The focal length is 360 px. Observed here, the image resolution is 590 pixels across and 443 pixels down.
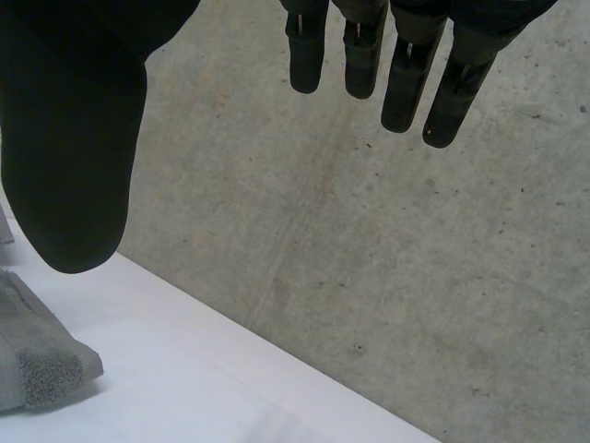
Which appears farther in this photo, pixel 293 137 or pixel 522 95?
pixel 293 137

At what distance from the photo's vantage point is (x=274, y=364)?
0.64 metres

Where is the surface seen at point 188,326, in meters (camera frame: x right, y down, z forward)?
(-0.184, 0.192, 0.645)

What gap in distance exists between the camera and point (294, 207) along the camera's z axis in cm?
71.5

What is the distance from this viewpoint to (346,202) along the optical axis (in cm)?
68.3

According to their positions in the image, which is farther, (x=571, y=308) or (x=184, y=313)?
(x=184, y=313)

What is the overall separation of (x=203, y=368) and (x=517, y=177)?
0.58m

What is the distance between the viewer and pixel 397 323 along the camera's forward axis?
0.65 m

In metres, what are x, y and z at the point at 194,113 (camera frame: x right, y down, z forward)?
(-0.211, -0.230, 0.791)

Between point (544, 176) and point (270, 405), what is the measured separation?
557mm

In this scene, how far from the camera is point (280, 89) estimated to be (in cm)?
73.0

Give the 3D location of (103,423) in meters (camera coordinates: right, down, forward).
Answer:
(-0.195, 0.212, 0.372)

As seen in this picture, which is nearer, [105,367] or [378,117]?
[105,367]

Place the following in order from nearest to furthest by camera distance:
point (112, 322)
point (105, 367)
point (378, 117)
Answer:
1. point (105, 367)
2. point (112, 322)
3. point (378, 117)

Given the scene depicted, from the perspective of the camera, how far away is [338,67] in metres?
0.69

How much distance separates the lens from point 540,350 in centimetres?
57.8

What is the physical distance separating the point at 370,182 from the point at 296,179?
14.3 centimetres

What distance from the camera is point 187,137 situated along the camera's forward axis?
2.609ft

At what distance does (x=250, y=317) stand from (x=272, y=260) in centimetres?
12.7

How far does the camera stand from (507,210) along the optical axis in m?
0.60

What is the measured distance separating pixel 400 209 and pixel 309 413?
368 mm

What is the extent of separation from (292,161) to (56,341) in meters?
0.49

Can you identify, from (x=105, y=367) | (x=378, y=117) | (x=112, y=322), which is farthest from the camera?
(x=378, y=117)
